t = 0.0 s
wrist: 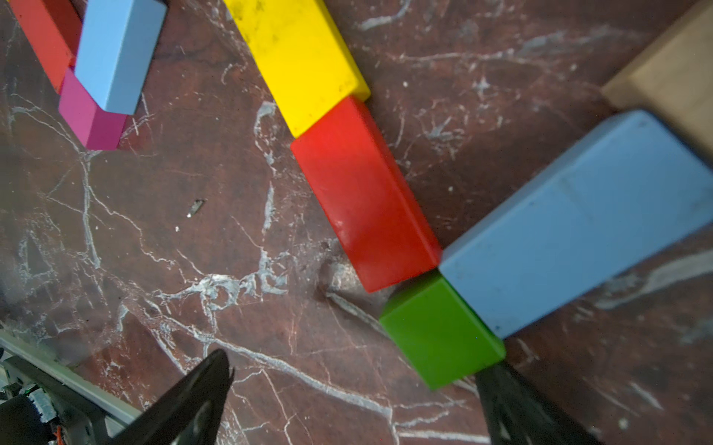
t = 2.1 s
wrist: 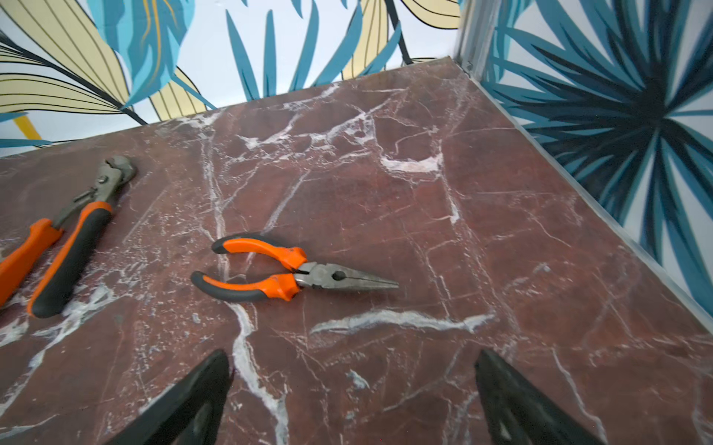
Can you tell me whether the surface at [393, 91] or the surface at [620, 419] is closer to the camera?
surface at [620, 419]
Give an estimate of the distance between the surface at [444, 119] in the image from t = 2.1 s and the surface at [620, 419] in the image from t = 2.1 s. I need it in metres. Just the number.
0.275
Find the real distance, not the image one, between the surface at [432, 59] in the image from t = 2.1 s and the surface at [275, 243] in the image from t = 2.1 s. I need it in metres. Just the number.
0.394
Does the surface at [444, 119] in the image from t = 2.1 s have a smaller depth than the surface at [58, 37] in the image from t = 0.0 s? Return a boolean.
False
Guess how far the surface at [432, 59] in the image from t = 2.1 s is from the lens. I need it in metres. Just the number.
0.421
